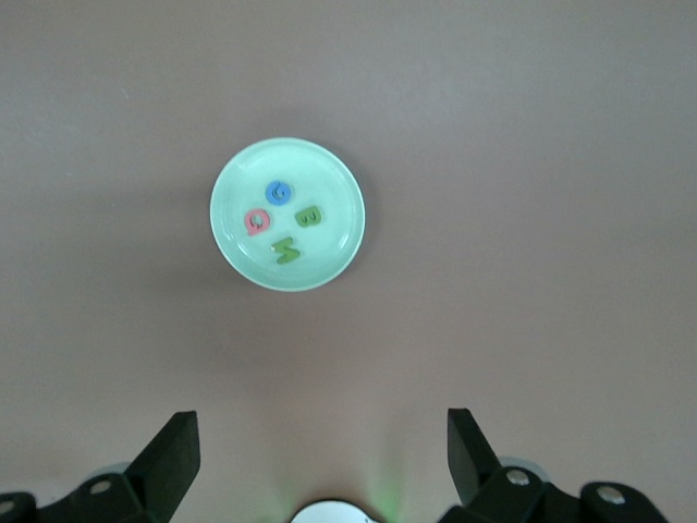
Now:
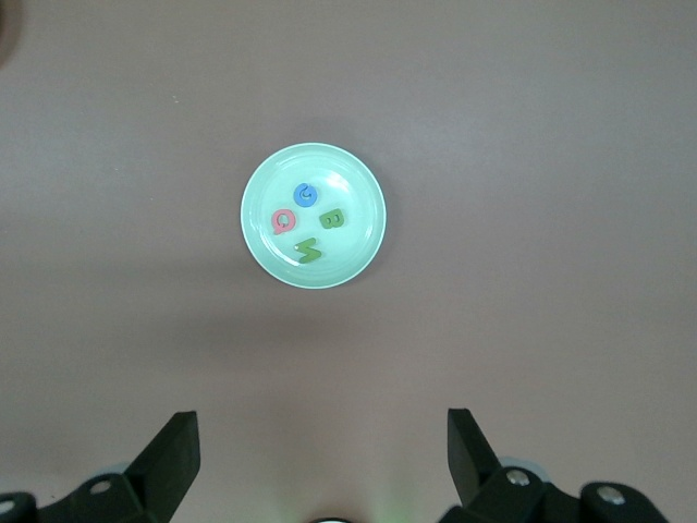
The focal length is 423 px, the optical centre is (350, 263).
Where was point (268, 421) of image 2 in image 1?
[258, 417]
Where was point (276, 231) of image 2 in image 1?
[249, 232]
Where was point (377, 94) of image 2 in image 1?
[349, 78]
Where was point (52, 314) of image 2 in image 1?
[24, 328]
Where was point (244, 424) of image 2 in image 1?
[235, 421]
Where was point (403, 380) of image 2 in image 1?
[390, 372]
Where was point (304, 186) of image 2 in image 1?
[276, 184]
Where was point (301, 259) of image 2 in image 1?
[278, 260]
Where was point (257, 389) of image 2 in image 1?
[245, 388]
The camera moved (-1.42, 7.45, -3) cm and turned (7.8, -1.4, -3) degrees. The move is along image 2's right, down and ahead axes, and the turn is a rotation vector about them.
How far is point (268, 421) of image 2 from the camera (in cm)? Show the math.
Match in image 1: (258, 417)
Lens distortion: small
With the camera's turn undone = (258, 417) rotated by (-7.8, 1.4, 3) degrees = (254, 480)
Disparity in y = 480 - 421 = 59 px
Pixels from centre = 480 - 263 = 217 px
Depth = (focal length * move down - pixels from centre * move ahead) / disparity = (423 * 7.45 - 217 * (-3)) / 59 = (3151.35 - (-651)) / 59 = 3802.35 / 59 = 64.4 cm
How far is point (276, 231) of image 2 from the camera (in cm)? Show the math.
Match in image 1: (249, 232)
Lens distortion: small
With the camera's turn undone = (249, 232) rotated by (-7.8, 1.4, 3) degrees = (260, 285)
Disparity in y = 285 - 231 = 54 px
Pixels from centre = 285 - 263 = 22 px
Depth = (focal length * move down - pixels from centre * move ahead) / disparity = (423 * 7.45 - 22 * (-3)) / 54 = (3151.35 - (-66)) / 54 = 3217.35 / 54 = 59.6 cm
